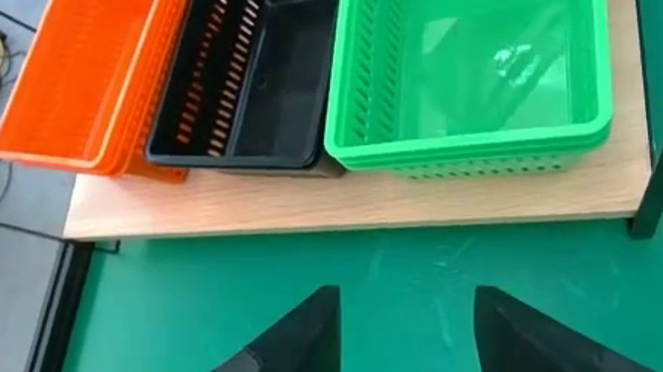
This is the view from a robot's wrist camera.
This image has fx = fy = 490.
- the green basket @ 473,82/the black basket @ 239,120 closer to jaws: green basket
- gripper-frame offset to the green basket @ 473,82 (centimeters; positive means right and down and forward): [5, -4, 18]
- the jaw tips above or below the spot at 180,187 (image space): below
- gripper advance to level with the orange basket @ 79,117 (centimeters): 27
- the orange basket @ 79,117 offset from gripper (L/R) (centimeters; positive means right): -23
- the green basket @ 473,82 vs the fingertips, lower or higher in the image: higher
